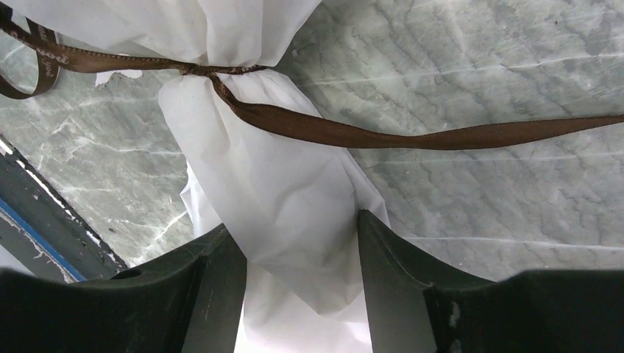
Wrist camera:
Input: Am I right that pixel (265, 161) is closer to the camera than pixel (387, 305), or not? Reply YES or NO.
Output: NO
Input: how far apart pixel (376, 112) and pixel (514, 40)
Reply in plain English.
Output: 5.0 cm or so.
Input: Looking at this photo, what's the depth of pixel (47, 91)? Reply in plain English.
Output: The depth is 17.4 cm.
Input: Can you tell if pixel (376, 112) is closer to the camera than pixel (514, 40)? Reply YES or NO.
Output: NO
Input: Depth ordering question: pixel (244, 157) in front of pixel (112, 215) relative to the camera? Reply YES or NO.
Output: YES
